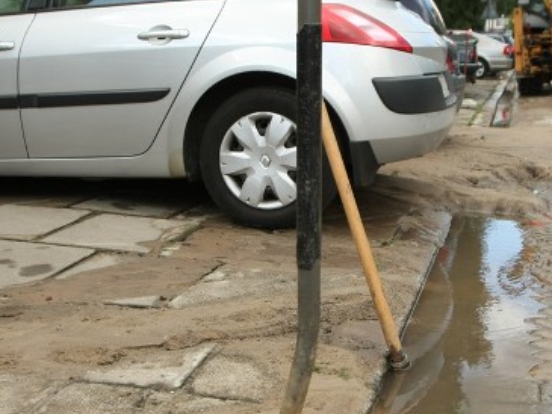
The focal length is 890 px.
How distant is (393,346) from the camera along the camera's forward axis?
346cm

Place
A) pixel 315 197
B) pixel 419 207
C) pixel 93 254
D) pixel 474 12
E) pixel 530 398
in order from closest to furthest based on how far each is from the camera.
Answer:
pixel 315 197 → pixel 530 398 → pixel 93 254 → pixel 419 207 → pixel 474 12

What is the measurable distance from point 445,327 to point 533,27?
15951 mm

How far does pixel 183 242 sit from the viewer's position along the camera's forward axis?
16.1 feet

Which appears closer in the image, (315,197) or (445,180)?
(315,197)

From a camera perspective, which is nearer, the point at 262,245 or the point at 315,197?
the point at 315,197

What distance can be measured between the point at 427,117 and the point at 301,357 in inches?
119

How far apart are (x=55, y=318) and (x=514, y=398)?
1.94 meters

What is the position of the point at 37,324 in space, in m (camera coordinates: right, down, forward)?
(-0.98, 0.49, 3.79)

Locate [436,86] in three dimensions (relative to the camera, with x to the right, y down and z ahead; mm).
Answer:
(962, -720, 5271)

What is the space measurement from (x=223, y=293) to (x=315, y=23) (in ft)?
6.77

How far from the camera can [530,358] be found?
3.54 metres

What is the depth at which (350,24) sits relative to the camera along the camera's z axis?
493cm

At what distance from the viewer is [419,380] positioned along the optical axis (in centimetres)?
337

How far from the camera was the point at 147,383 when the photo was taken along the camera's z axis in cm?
318

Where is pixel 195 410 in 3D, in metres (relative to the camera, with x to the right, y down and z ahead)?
(-0.26, 0.67, 2.96)

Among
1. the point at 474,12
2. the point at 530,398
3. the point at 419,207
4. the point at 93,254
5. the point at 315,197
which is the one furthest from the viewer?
the point at 474,12

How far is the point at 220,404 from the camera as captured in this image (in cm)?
300

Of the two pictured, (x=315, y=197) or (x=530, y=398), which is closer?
(x=315, y=197)

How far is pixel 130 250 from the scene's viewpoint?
4791mm

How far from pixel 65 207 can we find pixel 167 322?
211 centimetres

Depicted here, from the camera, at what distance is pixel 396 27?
16.7 ft

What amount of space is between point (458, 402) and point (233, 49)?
258cm
